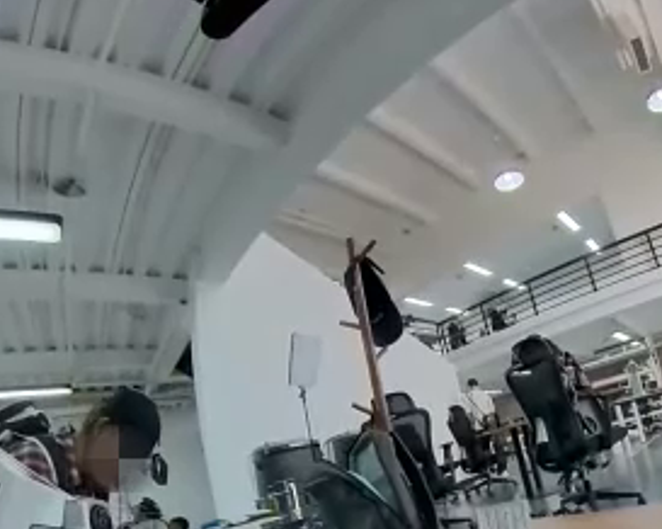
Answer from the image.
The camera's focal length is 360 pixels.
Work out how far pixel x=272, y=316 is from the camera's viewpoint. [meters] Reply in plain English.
Pixel x=272, y=316 has a depth from the camera of 3.83 metres.
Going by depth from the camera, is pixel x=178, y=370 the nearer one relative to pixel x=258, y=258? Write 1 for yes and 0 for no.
0
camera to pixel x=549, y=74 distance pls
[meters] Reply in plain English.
The camera's distance to pixel x=549, y=74 comes out to 4.21 metres.
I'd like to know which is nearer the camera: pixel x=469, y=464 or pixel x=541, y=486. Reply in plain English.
Between pixel x=469, y=464 and pixel x=541, y=486, the one that comes first in depth is pixel x=541, y=486.
